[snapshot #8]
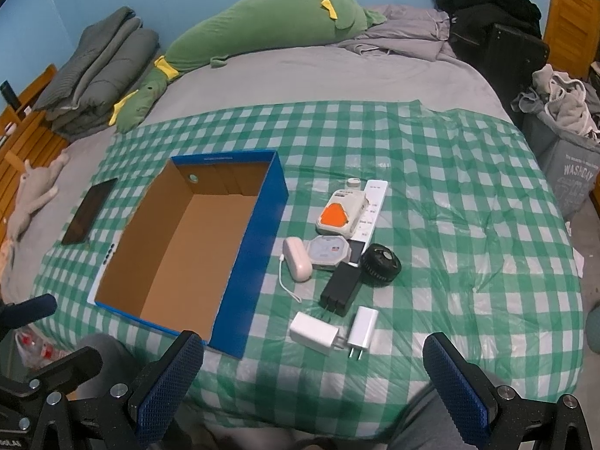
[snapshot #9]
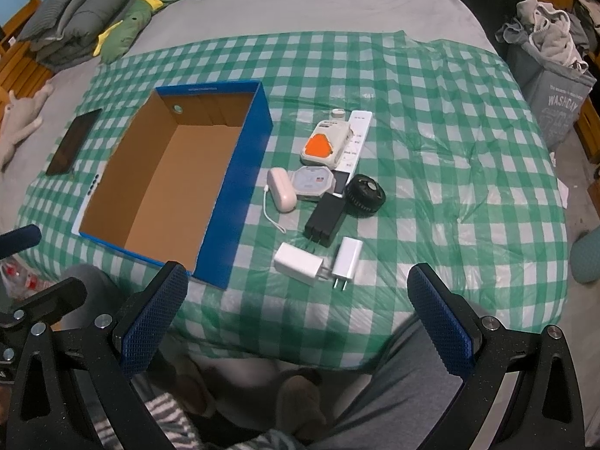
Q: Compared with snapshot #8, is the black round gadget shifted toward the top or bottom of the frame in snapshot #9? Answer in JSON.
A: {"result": "top"}
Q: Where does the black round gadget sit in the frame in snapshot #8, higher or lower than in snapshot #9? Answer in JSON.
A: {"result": "lower"}
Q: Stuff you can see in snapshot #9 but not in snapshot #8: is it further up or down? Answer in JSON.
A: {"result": "down"}
